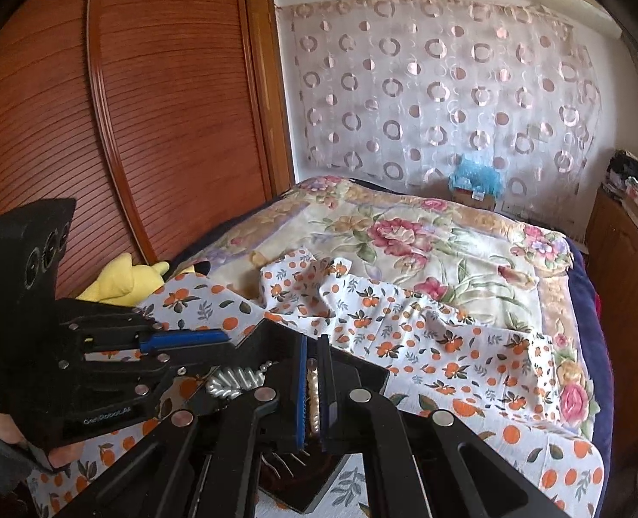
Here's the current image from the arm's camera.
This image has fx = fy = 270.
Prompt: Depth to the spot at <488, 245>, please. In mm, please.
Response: About 881 mm from the camera.

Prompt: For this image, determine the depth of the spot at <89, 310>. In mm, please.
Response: About 130 mm from the camera.

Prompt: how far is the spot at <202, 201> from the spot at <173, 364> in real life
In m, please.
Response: Estimated: 0.984 m.

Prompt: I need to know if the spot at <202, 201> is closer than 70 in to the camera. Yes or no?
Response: Yes.

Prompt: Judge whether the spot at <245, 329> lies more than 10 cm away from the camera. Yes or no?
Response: Yes.

